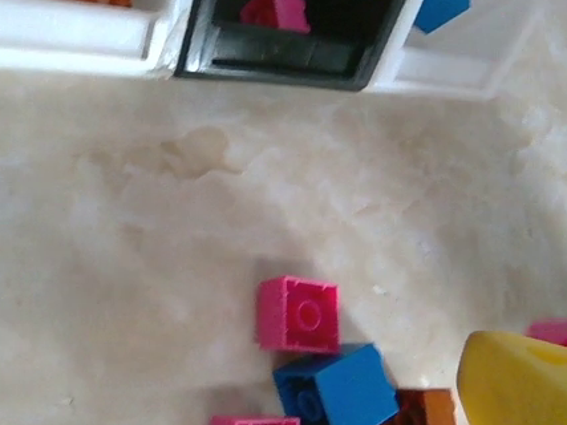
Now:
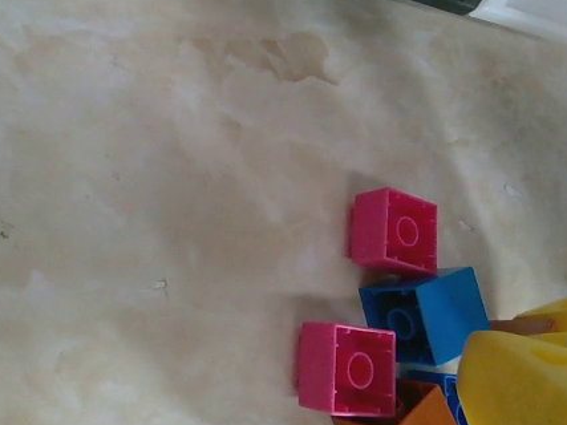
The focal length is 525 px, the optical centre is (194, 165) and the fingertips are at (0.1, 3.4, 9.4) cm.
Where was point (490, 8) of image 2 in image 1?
[381, 83]
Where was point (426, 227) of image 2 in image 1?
[328, 308]
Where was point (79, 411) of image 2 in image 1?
out of view
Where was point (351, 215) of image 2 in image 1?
[257, 302]
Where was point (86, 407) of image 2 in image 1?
out of view
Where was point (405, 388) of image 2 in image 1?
out of view
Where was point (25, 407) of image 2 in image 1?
out of view
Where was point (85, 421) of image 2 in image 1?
out of view
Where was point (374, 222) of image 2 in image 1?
[275, 310]
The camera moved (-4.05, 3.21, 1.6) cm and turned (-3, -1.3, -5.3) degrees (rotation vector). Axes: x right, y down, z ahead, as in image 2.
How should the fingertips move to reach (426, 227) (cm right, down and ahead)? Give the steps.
In image 1: (328, 308)
Lens distortion: small
Without the rotation = (328, 308) rotated by (3, 1.3, 5.3) degrees = (326, 292)
Parallax in x = 326 - 426 = -100 px
Pixels from centre = 326 - 194 = 132 px
Depth = (focal length * move right - pixels from centre * move ahead) / parallax = (525 * (-4.05) - 132 * 1.6) / (-100) = (-2126.25 - 211.2) / (-100) = -2337.45 / (-100) = 23.4 cm
Right of the camera: about 10.5 cm
Down from the camera: about 2.8 cm
From the fingertips = (right, down, depth) - fingertips = (10.5, 2.8, 23.4) - (0.1, 3.4, 9.4) = (10.4, -0.6, 14.0) cm
Between the fingers? no
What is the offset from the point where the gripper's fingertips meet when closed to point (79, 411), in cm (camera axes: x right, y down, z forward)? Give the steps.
In image 1: out of view, so can't triangulate
Depth by eye: about 16.8 cm
Right of the camera = (x - centre x) * depth / focal length = (79 - 194) * 16.8 / 525 = -3.7 cm
Down from the camera = (y - centre y) * depth / focal length = (411 - 165) * 16.8 / 525 = 7.9 cm
From the fingertips = (right, down, depth) - fingertips = (-3.7, 7.9, 16.8) - (0.1, 3.4, 9.4) = (-3.8, 4.5, 7.4) cm
Between the fingers? no
